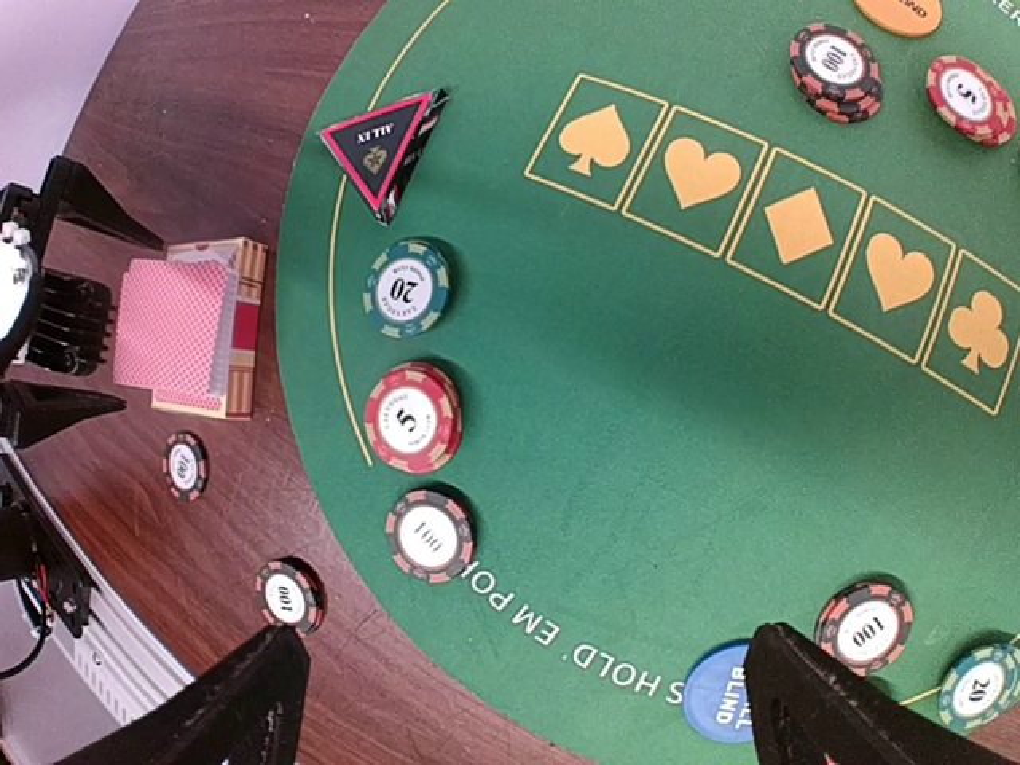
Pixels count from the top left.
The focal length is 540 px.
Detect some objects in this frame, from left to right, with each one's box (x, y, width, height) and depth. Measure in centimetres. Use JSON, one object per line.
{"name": "playing card box", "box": [151, 237, 117, 184], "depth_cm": 24.7}
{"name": "black poker chip", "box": [163, 432, 46, 70], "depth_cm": 26.7}
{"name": "black poker chip", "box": [255, 558, 70, 78], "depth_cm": 23.8}
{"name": "green poker mat", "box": [277, 0, 743, 763], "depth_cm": 19.4}
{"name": "black triangular all-in marker", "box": [320, 89, 128, 136], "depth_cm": 22.7}
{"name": "teal poker chip", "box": [363, 239, 88, 100], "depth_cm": 21.9}
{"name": "red poker chip", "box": [365, 365, 94, 110], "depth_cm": 21.2}
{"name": "black poker chip", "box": [790, 22, 93, 80], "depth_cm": 17.2}
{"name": "black poker chip", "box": [802, 88, 81, 36], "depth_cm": 17.3}

